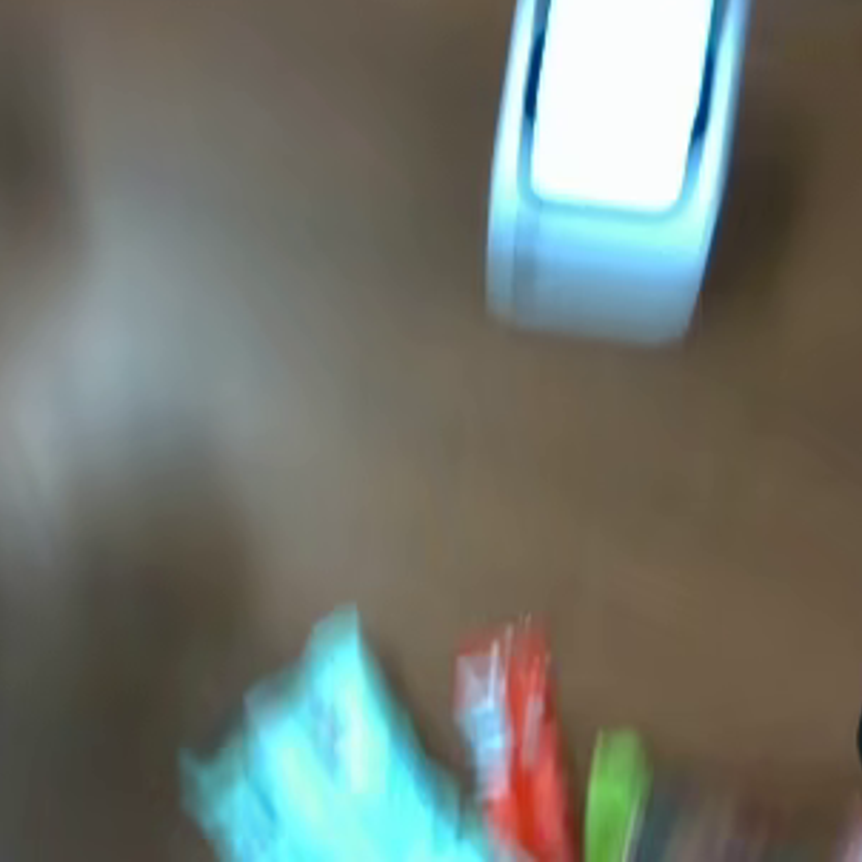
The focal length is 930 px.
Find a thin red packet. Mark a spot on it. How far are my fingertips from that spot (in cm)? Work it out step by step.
Where the fingertips would meet: pixel (414, 685), depth: about 9.5 cm
Thin red packet: pixel (503, 663), depth: about 33.8 cm
Forward = object depth - fingertip depth = 33.8 - 9.5 = 24.3 cm
Right of the fingertips: about 3.2 cm
Down from the fingertips: about 8.1 cm
Straight-line distance = sqrt(forward^2 + right^2 + down^2) = sqrt(24.3^2 + 3.2^2 + 8.1^2) = 25.8 cm
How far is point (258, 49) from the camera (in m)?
0.474
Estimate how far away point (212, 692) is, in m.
0.345
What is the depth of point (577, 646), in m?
0.339
